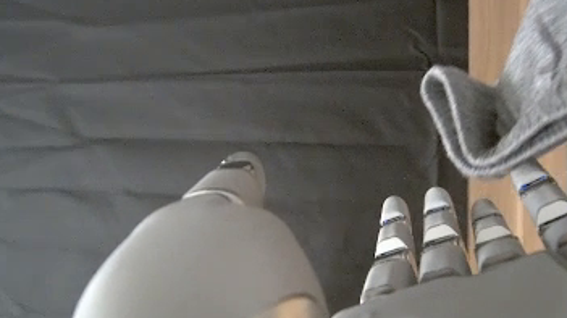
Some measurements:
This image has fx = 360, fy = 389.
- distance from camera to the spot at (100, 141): 0.621 meters
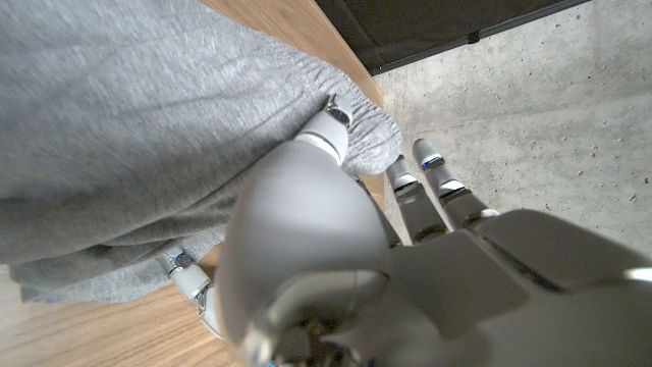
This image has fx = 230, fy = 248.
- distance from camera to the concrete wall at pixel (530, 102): 0.562 meters
